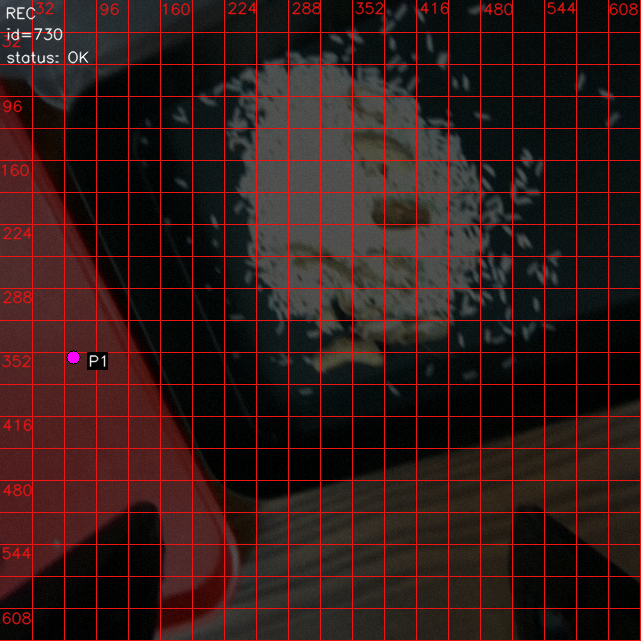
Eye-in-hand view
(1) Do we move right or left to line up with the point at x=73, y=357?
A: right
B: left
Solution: B
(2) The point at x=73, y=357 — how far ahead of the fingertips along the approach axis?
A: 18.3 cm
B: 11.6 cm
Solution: A
